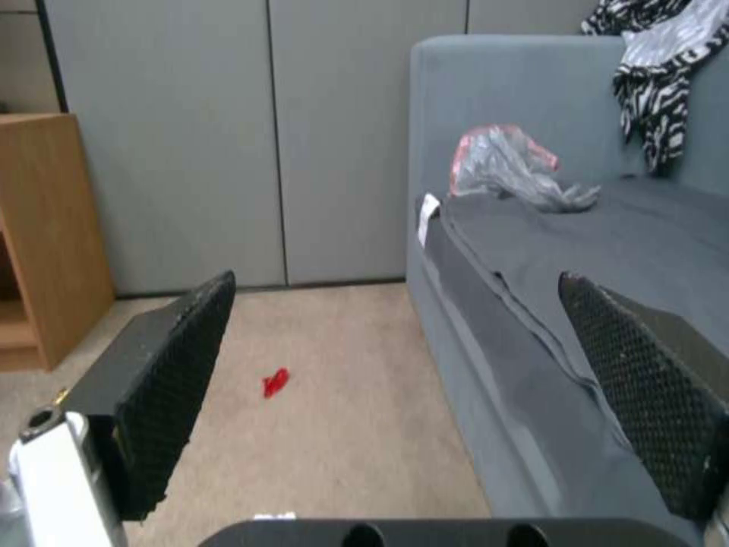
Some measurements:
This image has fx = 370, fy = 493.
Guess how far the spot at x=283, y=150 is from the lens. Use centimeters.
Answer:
114.0 centimeters.
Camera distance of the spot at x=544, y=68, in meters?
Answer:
0.993 meters.
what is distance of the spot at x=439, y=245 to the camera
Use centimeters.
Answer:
77.4 centimeters.
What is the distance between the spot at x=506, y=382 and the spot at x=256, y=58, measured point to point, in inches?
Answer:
36.7 inches.
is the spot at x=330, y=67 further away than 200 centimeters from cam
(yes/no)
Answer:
No.
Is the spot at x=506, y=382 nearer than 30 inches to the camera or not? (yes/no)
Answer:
Yes.
